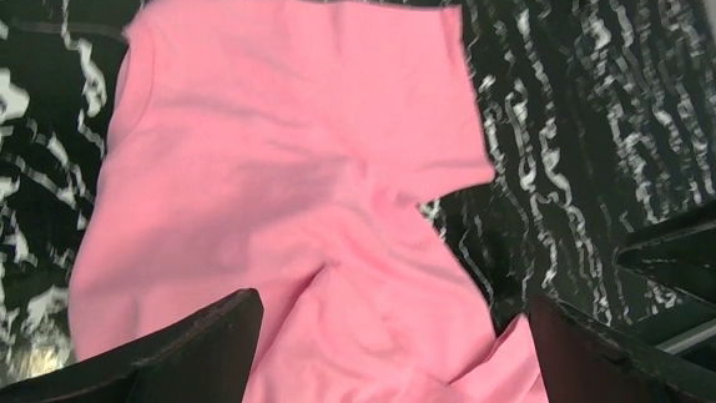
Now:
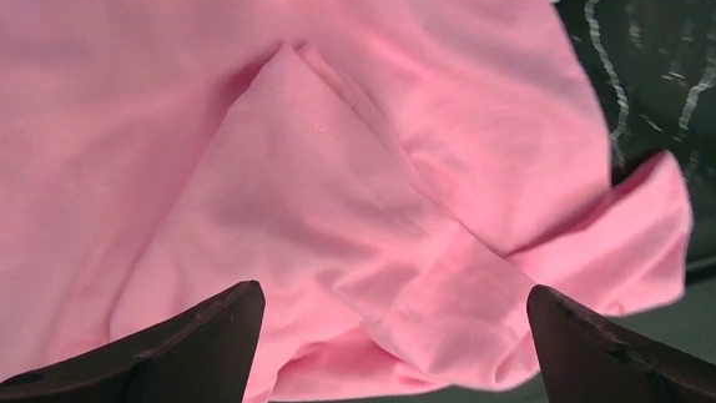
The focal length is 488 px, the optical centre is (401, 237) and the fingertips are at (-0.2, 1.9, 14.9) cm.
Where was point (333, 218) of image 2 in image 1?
[351, 357]
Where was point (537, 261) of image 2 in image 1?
[466, 384]
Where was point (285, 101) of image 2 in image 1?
[328, 290]
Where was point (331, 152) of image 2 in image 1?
[350, 318]
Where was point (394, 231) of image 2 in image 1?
[384, 364]
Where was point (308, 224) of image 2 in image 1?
[338, 361]
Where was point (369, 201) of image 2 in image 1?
[369, 347]
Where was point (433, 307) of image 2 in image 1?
out of view
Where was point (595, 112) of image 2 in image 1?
[478, 294]
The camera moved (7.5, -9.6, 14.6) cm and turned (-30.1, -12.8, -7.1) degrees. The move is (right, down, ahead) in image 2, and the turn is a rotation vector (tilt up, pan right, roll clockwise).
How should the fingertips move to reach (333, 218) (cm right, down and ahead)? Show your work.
Match in image 1: (351, 357)
Lens distortion: small
Corrected for the turn = (351, 357) rotated by (30.1, 12.8, 7.1) degrees = (465, 94)
Parallax in x = 465 - 333 = 132 px
Pixels from centre = 465 - 401 = 64 px
Depth = (focal length * move right - pixels from centre * move ahead) / parallax = (488 * 7.5 - 64 * 14.6) / 132 = (3660 - 934.4) / 132 = 2725.6 / 132 = 20.6 cm
Right of the camera = (x - centre x) * depth / focal length = (333 - 401) * 20.6 / 488 = -2.9 cm
Down from the camera = (y - centre y) * depth / focal length = (218 - 237) * 20.6 / 488 = -0.8 cm
Offset = (right, down, depth) - fingertips = (-2.9, -0.8, 20.6) - (-0.2, 1.9, 14.9) = (-2.7, -2.7, 5.7) cm
Would closing now pinch that exact spot? no
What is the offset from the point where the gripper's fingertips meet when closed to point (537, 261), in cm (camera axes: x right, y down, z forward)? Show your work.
Match in image 1: (466, 384)
Lens distortion: small
Corrected for the turn = (466, 384) rotated by (30.1, 12.8, 7.1) degrees = (579, 136)
Parallax in y = 136 - 261 = -125 px
Pixels from centre = 136 - 237 = -101 px
Depth = (focal length * move down - pixels from centre * move ahead) / parallax = (488 * (-9.6) - (-101) * 14.6) / (-125) = (-4684.8 - (-1474.6)) / (-125) = -3210.2 / (-125) = 25.7 cm
Right of the camera = (x - centre x) * depth / focal length = (537 - 401) * 25.7 / 488 = 7.2 cm
Down from the camera = (y - centre y) * depth / focal length = (261 - 237) * 25.7 / 488 = 1.3 cm
Offset = (right, down, depth) - fingertips = (7.2, 1.3, 25.7) - (-0.2, 1.9, 14.9) = (7.4, -0.6, 10.8) cm
Would closing now pinch that exact spot? no
